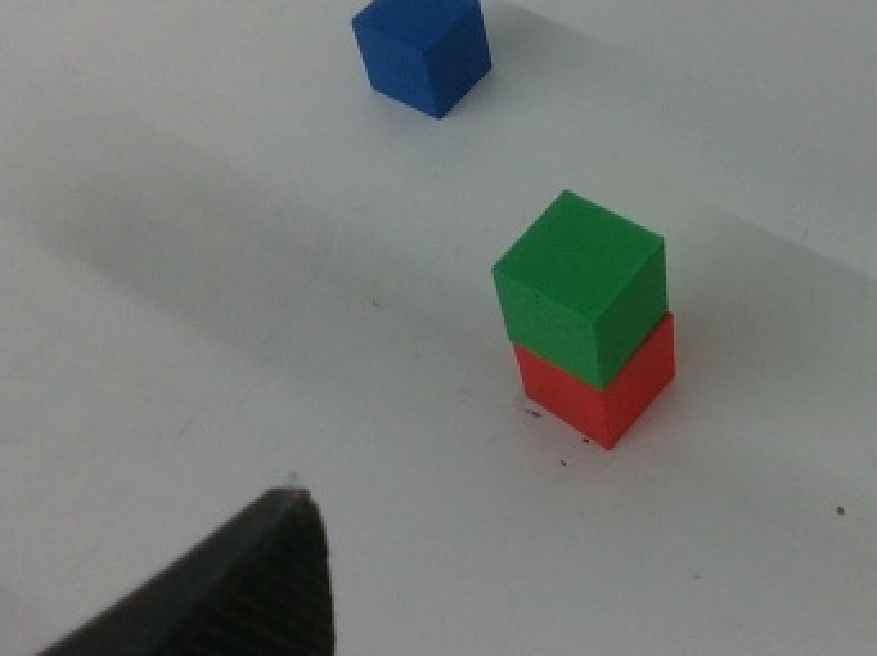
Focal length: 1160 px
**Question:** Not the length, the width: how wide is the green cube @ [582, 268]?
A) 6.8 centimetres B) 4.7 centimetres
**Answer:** A) 6.8 centimetres

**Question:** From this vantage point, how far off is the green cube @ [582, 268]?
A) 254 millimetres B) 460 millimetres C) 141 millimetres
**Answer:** B) 460 millimetres

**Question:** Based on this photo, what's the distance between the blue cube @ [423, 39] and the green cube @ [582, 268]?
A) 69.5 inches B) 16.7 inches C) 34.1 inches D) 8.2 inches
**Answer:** D) 8.2 inches

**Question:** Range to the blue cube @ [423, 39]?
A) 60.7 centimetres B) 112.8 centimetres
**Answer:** A) 60.7 centimetres

